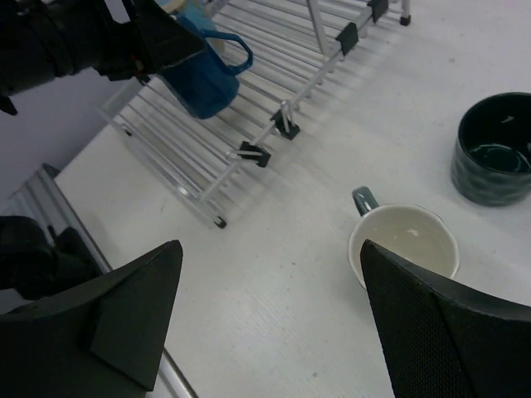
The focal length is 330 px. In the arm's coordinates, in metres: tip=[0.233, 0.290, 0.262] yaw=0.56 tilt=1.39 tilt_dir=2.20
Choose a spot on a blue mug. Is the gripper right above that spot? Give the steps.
Blue mug: at (203, 83)
Where the gripper would land: (350, 322)
Offset right in the image ≈ -0.132 m
Offset up in the image ≈ 0.270 m
Image right, in the arm's axes = (cos(yaw), sin(yaw)) = (cos(0.56), sin(0.56)) = (0.847, 0.531)
Image up, in the arm's axes = (-sin(yaw), cos(yaw)) = (-0.531, 0.847)
Move = offset right × image right + offset up × image up = -0.132 × (0.847, 0.531) + 0.270 × (-0.531, 0.847) = (-0.255, 0.159) m
Goal = tip + move = (0.233, 0.290) + (-0.255, 0.159) = (-0.022, 0.449) m
Length of the move = √((-0.255)² + 0.159²) = 0.301 m
Lined up (within 0.02 m)? 0.301 ≥ 0.02, so no
